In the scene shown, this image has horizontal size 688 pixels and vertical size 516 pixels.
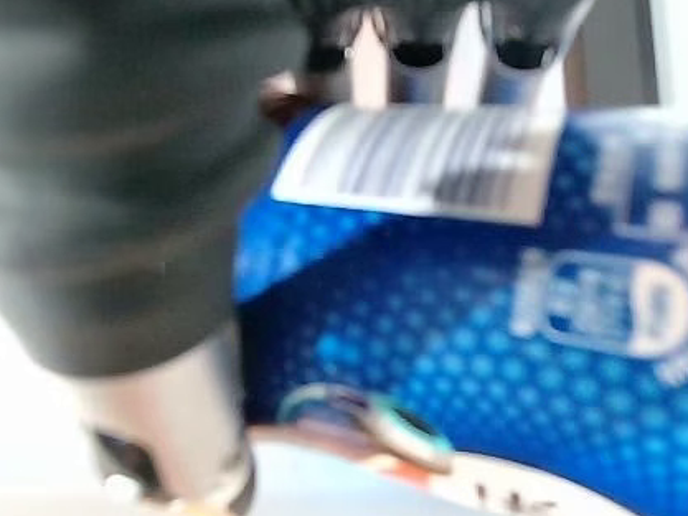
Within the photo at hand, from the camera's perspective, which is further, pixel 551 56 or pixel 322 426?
pixel 551 56

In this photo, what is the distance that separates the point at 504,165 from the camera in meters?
0.09

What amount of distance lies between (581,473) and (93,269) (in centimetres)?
7.5

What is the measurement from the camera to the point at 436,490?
87 mm

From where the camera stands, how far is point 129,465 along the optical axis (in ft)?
0.28

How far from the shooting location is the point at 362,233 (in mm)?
94

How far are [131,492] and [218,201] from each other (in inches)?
2.29

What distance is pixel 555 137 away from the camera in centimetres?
8.9

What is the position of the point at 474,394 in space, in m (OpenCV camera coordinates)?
(0.021, 0.022, 0.083)

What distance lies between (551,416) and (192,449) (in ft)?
0.19

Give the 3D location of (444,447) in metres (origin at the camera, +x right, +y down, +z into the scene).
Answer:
(0.017, 0.032, 0.085)

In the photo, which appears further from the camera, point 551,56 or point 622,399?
point 551,56

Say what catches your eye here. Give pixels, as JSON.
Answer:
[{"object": "blue label", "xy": [626, 327]}]

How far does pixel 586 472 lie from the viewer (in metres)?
0.08

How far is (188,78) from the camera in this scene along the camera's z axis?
0.177 feet

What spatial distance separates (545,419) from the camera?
0.260 ft

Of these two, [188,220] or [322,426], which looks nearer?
[188,220]

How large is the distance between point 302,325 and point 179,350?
2.4 cm
